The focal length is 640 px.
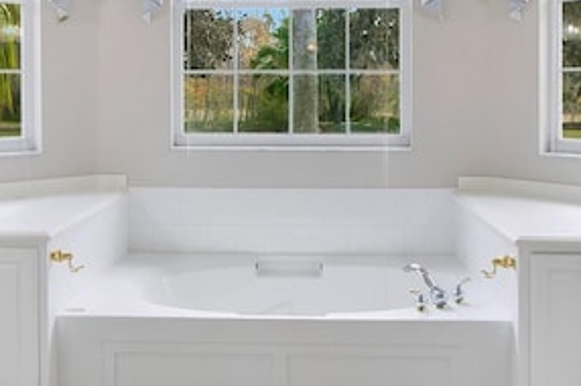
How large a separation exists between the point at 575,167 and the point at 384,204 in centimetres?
92

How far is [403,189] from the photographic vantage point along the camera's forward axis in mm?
3315

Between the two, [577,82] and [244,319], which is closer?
[244,319]

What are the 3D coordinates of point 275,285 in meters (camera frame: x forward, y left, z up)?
(3.17, 0.07, -0.43)

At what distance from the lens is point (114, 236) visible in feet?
10.5

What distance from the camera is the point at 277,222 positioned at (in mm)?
3340

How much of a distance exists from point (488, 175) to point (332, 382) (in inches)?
55.7

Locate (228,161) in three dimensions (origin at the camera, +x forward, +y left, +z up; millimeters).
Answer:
(3338, 320, 173)

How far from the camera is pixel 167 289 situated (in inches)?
119

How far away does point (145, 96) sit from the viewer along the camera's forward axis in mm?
3288

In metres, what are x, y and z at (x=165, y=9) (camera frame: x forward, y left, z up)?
(3.21, 0.64, 0.95)

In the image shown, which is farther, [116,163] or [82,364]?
[116,163]

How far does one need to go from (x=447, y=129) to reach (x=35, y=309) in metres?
2.07

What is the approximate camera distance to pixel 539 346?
94.2 inches

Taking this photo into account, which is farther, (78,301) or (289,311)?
(289,311)

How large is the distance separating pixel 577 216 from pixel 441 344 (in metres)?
0.83

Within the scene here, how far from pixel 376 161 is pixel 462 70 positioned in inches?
25.1

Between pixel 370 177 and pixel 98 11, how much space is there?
1.65m

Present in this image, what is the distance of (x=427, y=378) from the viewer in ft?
8.12

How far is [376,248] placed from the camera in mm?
3340

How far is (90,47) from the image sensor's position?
323 centimetres
